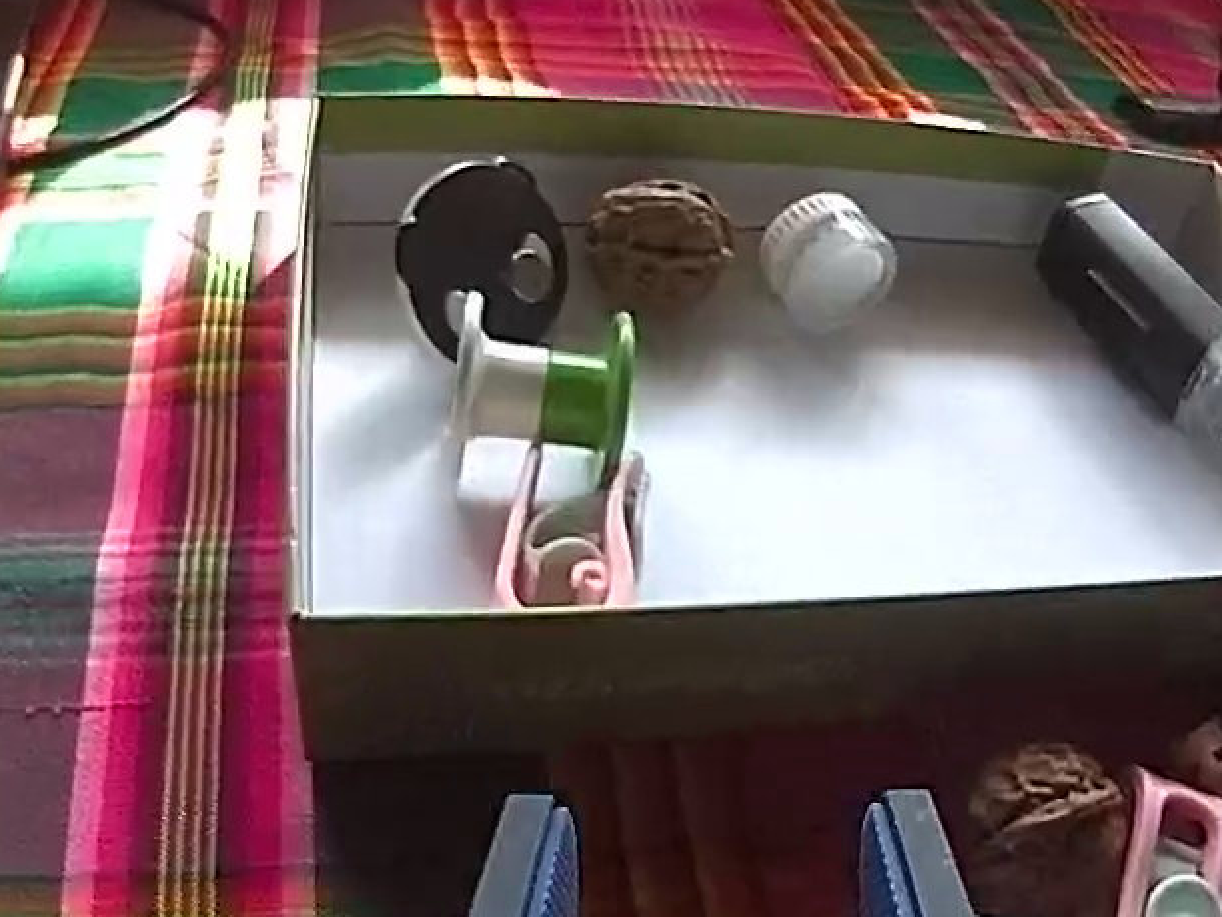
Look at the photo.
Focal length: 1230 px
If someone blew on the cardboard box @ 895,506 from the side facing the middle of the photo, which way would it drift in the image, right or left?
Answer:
Right.
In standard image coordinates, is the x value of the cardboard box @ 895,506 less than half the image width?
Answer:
No.
